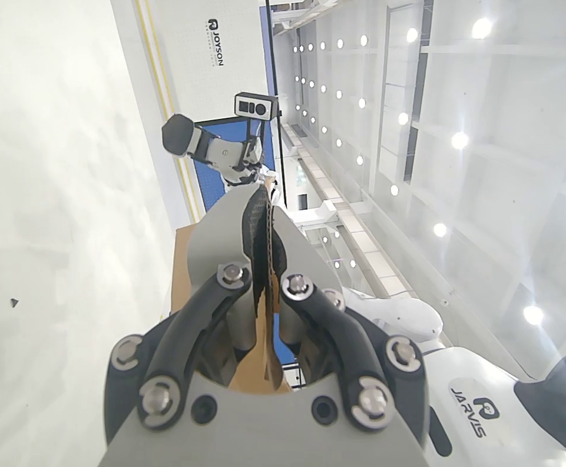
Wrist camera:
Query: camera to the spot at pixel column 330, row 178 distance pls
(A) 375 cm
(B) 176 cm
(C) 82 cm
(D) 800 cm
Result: D
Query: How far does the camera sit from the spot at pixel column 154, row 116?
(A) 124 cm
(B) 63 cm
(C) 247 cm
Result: C
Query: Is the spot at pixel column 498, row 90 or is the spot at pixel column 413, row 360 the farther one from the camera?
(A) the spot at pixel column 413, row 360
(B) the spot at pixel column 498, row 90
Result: B
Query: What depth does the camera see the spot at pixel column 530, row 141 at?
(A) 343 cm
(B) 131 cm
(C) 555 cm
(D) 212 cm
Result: A
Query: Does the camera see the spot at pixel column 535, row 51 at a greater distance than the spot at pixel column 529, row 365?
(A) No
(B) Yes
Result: A
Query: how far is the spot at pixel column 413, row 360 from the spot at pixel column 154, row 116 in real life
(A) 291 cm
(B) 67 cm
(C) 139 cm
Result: A
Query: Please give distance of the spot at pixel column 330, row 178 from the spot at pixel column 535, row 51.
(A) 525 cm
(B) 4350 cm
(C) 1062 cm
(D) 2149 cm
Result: A
